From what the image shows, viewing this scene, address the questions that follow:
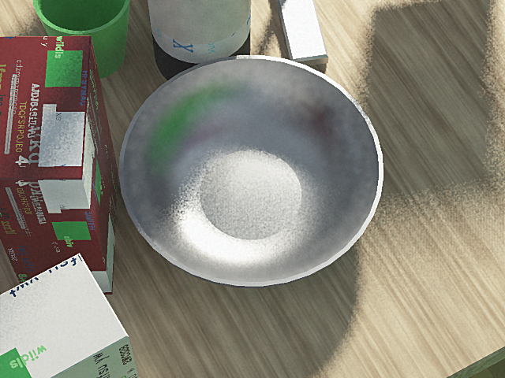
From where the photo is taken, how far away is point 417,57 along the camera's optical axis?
895 millimetres

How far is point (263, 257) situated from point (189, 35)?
6.62 inches

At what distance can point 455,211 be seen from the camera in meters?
0.832

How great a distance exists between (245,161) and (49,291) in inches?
10.05

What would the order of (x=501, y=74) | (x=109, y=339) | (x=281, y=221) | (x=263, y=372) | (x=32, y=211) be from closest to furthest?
1. (x=109, y=339)
2. (x=32, y=211)
3. (x=263, y=372)
4. (x=281, y=221)
5. (x=501, y=74)

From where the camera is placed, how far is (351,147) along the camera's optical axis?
0.827 m

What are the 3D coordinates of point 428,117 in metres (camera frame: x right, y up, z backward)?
(0.135, 0.055, -0.869)

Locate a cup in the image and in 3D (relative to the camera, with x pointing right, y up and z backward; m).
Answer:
(88, 19), at (-0.129, 0.134, -0.893)

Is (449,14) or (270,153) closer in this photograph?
(270,153)

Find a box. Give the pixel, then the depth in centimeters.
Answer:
(55,157), 65.0 centimeters

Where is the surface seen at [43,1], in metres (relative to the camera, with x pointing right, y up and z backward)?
(-0.156, 0.140, -0.842)

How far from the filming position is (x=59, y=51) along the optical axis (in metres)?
0.685

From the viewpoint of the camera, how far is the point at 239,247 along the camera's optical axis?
31.93 inches

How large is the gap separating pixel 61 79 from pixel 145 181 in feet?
0.513

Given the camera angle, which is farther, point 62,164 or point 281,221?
point 281,221

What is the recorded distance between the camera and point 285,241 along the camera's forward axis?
0.814 meters

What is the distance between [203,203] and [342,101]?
0.126 m

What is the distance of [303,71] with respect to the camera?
0.833 m

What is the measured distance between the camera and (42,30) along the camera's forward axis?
90.4 cm
